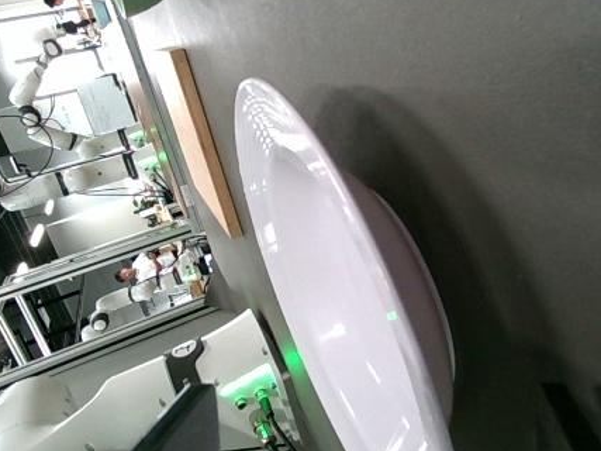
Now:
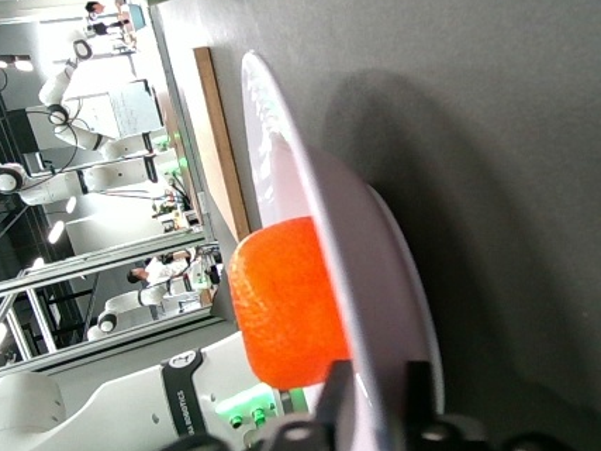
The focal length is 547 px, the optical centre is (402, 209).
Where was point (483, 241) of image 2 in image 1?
[441, 221]
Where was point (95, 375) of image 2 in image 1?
[94, 373]
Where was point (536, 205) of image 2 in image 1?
[476, 191]
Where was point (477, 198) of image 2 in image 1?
[434, 186]
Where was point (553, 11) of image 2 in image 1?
[474, 48]
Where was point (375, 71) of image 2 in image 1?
[344, 82]
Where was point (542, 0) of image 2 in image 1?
[465, 39]
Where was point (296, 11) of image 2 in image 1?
[270, 25]
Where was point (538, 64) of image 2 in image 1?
[467, 85]
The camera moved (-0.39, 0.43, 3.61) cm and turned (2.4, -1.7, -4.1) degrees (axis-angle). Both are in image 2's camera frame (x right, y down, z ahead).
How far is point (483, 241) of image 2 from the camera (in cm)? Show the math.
Same point in image 1: (441, 221)
Lens distortion: small
Corrected for the turn = (441, 221) rotated by (-2.4, 1.7, 4.1) degrees = (456, 247)
Shift in x = 456 - 483 = -27 px
Pixels from centre = 456 - 402 = 54 px
Depth = (focal length * move right - pixels from centre * move ahead) / shift = (547 * (-0.39) - 54 * 3.61) / (-27) = (-213.33 - 194.94) / (-27) = -408.27 / (-27) = 15.1 cm
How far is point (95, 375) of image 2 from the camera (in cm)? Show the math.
Same point in image 1: (94, 373)
Lens distortion: small
Corrected for the turn = (94, 373) rotated by (-2.4, 1.7, 4.1) degrees = (100, 373)
Shift in x = 100 - 95 = 5 px, too small to triangulate
Estimated depth: about 116.5 cm
